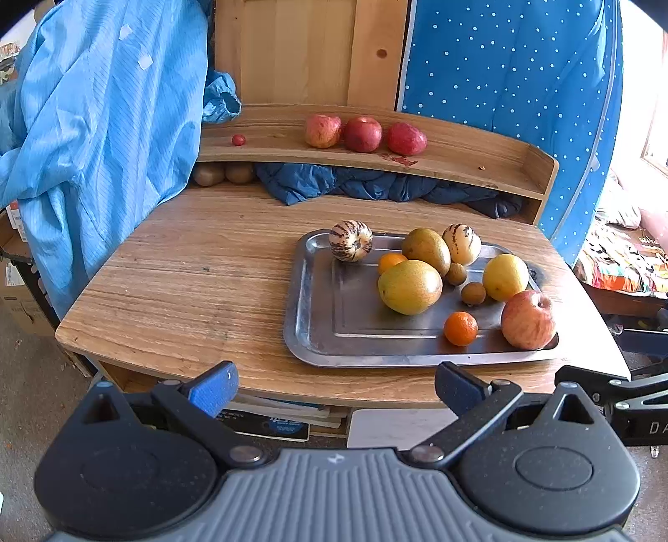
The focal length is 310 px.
> Camera-to-spot at pixel [189, 191] range?
(A) 292 millimetres
(B) 495 millimetres
(B) 495 millimetres
> Which has the larger depth value, the spot at pixel [579, 259] or the spot at pixel [396, 405]?
(A) the spot at pixel [396, 405]
(B) the spot at pixel [579, 259]
(B) the spot at pixel [579, 259]
> What's the camera depth reading for the spot at pixel [529, 450]?
(A) 110 millimetres
(B) 77 millimetres
(C) 54 millimetres
(C) 54 millimetres
> Tell me how far into the scene the spot at pixel [445, 66] sits, measured from the camera.
(A) 889 millimetres
(B) 203 millimetres
(C) 1860 millimetres
(D) 425 millimetres
(D) 425 millimetres
> Let me check the distance from the spot at pixel [189, 191] to the spot at pixel [529, 450].
(A) 579 millimetres
(B) 1007 millimetres
(A) 579 millimetres
